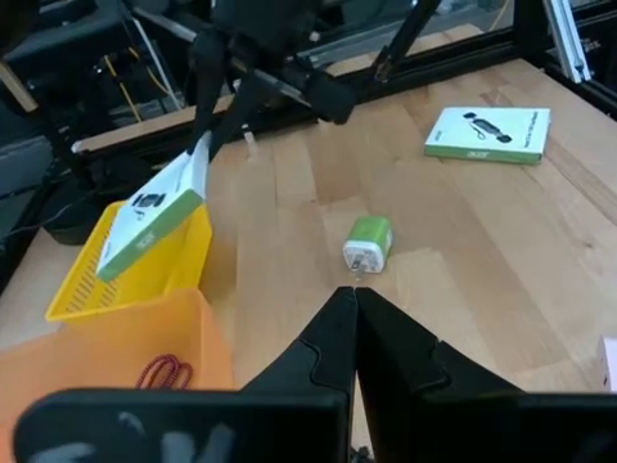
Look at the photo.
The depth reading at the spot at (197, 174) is 30.4cm.
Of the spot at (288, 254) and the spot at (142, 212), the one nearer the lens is the spot at (142, 212).
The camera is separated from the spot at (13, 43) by 42.7cm.
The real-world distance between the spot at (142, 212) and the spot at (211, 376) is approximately 14.8cm.
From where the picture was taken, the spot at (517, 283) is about 31.7cm away.
